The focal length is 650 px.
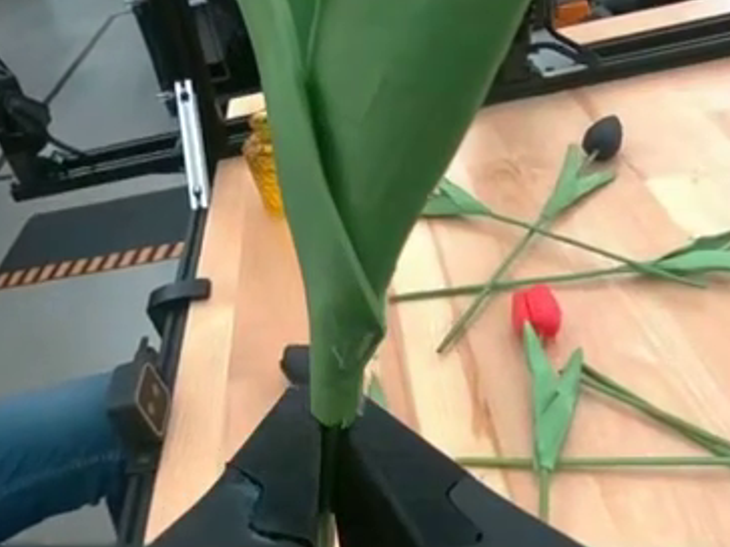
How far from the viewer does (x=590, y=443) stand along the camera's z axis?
0.419 m

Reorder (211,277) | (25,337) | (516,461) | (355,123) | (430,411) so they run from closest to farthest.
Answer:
(355,123), (516,461), (430,411), (211,277), (25,337)

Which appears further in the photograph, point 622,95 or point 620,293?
point 622,95

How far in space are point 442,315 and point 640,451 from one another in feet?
0.568

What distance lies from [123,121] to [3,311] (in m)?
1.331

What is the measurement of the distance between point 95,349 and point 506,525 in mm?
1967

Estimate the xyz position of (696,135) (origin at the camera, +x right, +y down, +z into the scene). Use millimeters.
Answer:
(313, -132, 676)

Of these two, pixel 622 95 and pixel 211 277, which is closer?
pixel 211 277

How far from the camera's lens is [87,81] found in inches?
145.82

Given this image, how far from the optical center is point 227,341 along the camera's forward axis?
0.537 metres

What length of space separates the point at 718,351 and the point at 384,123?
456mm

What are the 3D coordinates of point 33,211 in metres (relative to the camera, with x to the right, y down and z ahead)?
(-1.442, -0.274, 2.651)

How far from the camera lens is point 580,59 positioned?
79.7cm

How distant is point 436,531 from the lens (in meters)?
0.062

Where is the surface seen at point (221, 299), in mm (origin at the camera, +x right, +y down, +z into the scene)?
(-133, 24, 586)

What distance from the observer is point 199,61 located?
2.408 feet

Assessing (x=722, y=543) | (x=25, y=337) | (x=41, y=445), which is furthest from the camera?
(x=25, y=337)

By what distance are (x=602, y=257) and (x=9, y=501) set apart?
0.701 m

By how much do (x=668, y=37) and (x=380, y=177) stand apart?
0.861m

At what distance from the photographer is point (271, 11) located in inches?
3.03

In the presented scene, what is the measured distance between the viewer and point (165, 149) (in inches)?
32.71

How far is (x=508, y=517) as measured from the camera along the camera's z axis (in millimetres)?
65
